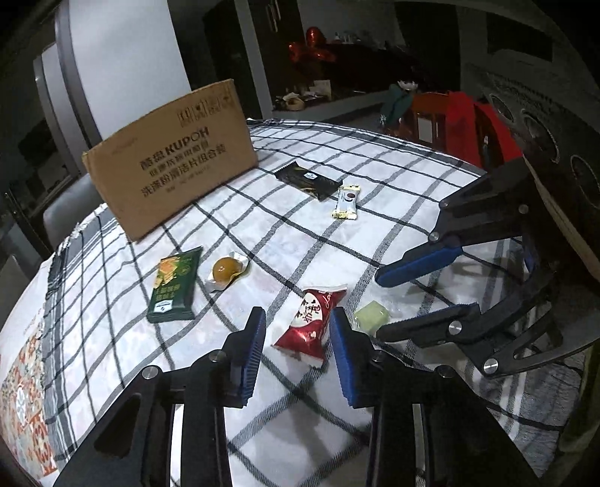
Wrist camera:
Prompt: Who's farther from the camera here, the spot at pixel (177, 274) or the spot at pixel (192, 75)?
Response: the spot at pixel (192, 75)

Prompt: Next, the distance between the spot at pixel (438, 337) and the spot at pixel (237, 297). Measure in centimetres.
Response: approximately 15.2 cm

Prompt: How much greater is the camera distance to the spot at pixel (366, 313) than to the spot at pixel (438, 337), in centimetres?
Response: approximately 5.5 cm

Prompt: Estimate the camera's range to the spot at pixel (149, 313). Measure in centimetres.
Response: approximately 17.5 cm

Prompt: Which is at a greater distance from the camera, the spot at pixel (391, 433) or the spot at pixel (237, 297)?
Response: the spot at pixel (237, 297)

